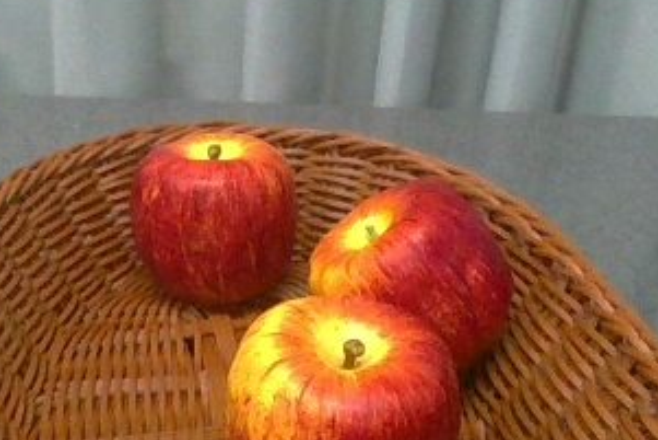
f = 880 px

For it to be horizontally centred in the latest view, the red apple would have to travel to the right.
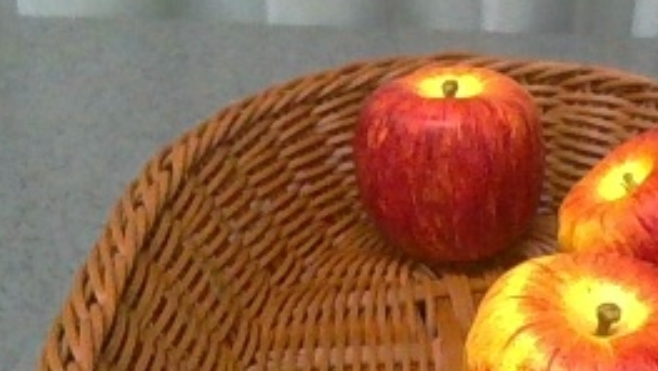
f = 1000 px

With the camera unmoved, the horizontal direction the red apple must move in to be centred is left.
